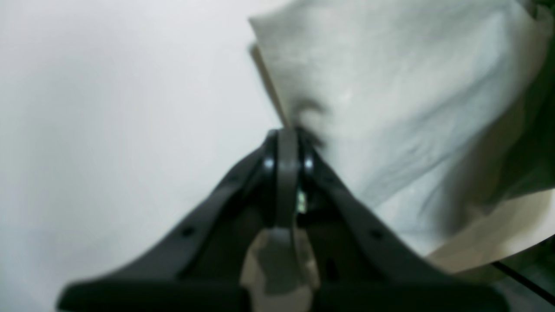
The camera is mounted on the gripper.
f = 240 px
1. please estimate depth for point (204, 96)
0.10 metres or so.
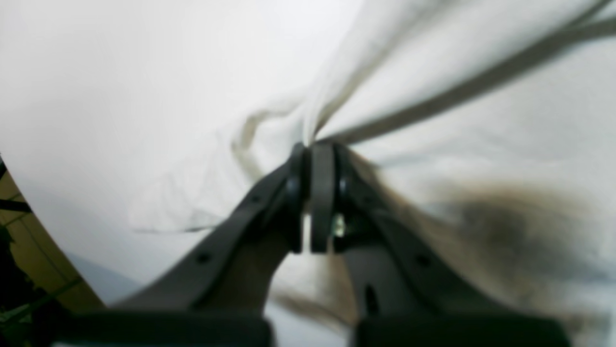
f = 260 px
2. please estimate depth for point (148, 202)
0.16 metres or so.
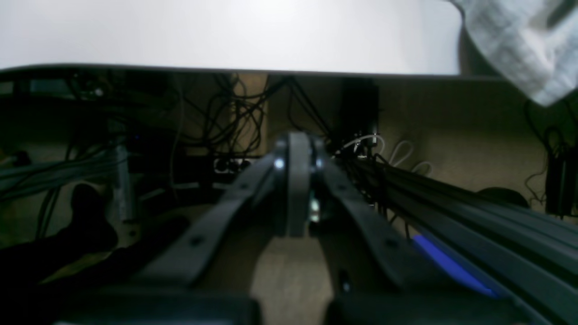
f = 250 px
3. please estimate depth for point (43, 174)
0.60 metres or so.
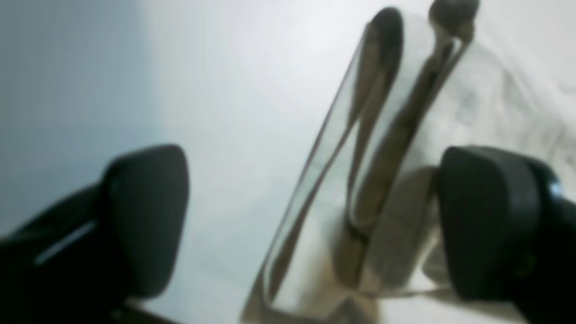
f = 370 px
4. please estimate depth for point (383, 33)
0.14 metres or so.
